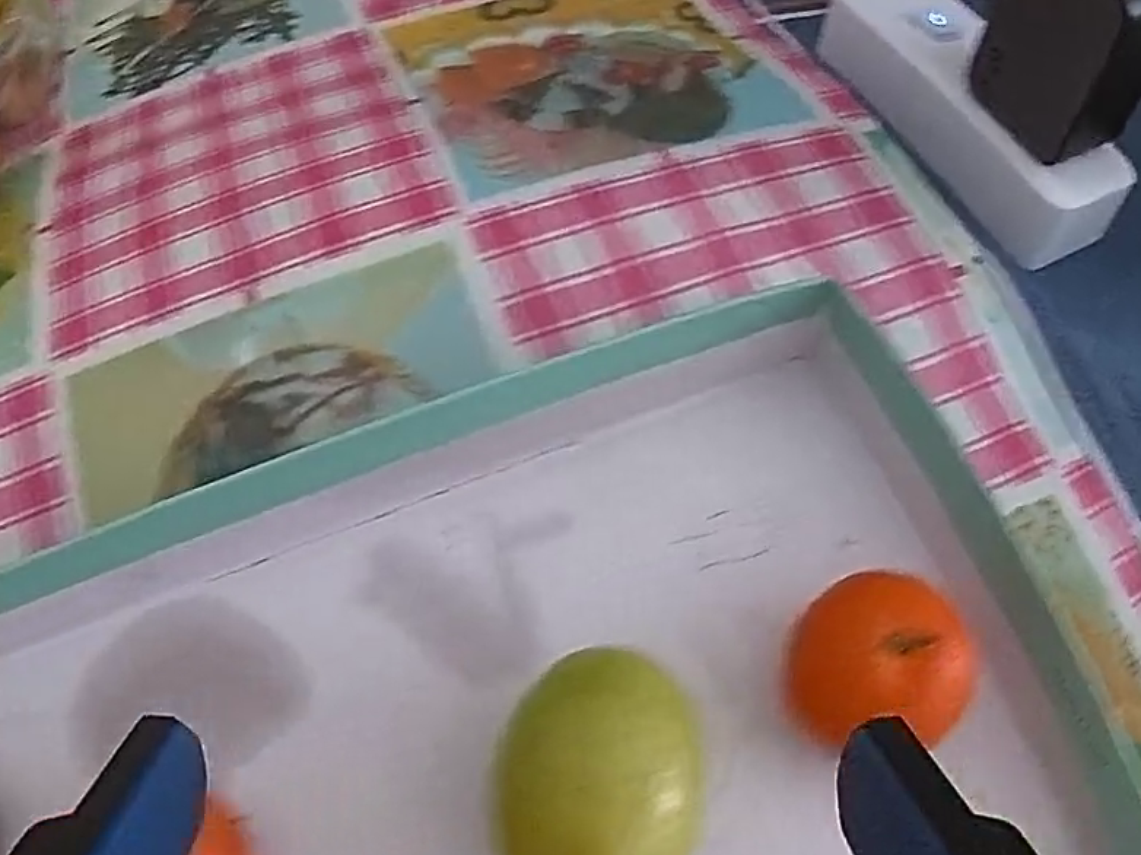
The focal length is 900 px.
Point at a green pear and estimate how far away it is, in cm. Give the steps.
Position in the image: (596, 763)
Edge pixels: (495, 782), (704, 782)
Size in the image = 704 − 495 = 209 px
Actual size ≈ 3.6 cm
Depth = focal length × actual size ÷ size in the image = 900 × 3.6 ÷ 209 = 15.5 cm
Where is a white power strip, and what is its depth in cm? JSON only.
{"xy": [896, 40], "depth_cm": 24.6}
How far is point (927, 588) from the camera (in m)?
0.163
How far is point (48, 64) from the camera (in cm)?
28.2
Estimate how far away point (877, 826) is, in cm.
9.4
